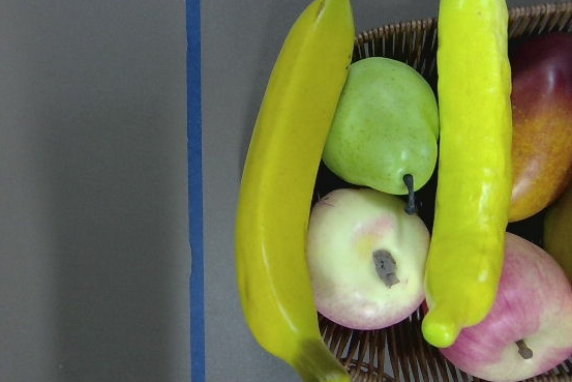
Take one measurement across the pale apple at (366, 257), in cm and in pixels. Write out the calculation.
True size: about 7.7 cm
Edges: (361, 329), (372, 190)
Size in pixels = sqrt((372 - 361)^2 + (329 - 190)^2) = 139 px
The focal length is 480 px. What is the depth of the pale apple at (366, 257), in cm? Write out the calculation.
Distance from the camera = focal length * true size / size in pixels = 480 * 7.7 / 139 = 26.6 cm
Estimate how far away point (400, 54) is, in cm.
30.0
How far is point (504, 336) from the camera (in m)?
0.254
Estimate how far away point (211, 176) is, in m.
0.336
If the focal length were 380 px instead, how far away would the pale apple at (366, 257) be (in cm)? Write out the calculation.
Distance from the camera = focal length * true size / size in pixels = 380 * 7.7 / 139 = 21.1 cm
